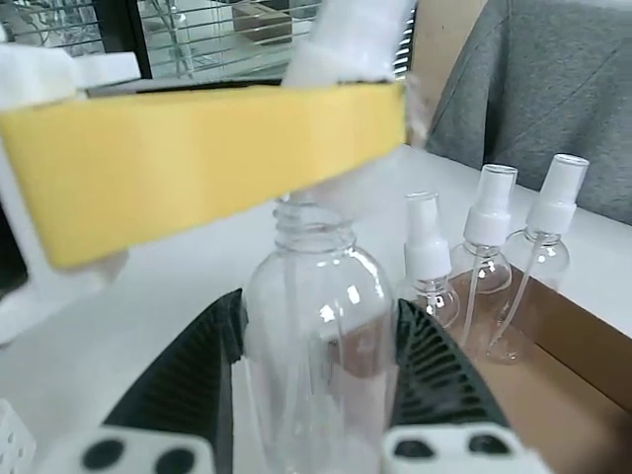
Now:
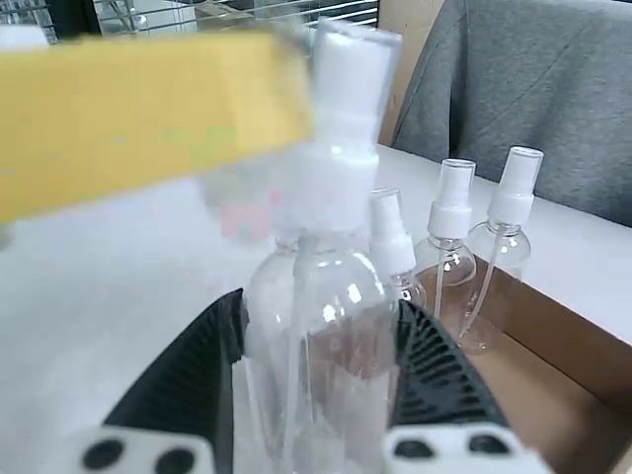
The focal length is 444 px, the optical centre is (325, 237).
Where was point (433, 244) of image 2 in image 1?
[468, 250]
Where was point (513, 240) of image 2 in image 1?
[551, 249]
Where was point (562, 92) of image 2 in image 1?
[606, 99]
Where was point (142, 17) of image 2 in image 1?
[182, 15]
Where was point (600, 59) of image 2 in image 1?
out of view
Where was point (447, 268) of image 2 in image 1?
[482, 275]
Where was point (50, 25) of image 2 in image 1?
[95, 22]
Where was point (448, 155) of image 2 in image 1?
[483, 160]
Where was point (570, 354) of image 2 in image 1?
[604, 369]
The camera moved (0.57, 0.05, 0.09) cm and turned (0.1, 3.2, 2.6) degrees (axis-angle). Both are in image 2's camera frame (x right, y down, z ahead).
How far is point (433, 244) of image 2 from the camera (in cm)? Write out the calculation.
Same point in image 1: (468, 250)
Lens distortion: small
Without the rotation = (468, 250) rotated by (-0.1, -3.2, -2.6) degrees = (442, 245)
Shift in x = 442 - 433 = 9 px, too small to triangulate
Depth ~ 28.0 cm
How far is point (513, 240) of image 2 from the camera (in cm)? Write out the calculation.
Same point in image 1: (551, 249)
Lens distortion: small
Without the rotation = (551, 249) rotated by (-0.1, -3.2, -2.6) degrees = (521, 240)
Shift in x = 521 - 513 = 8 px, too small to triangulate
Depth ~ 29.6 cm
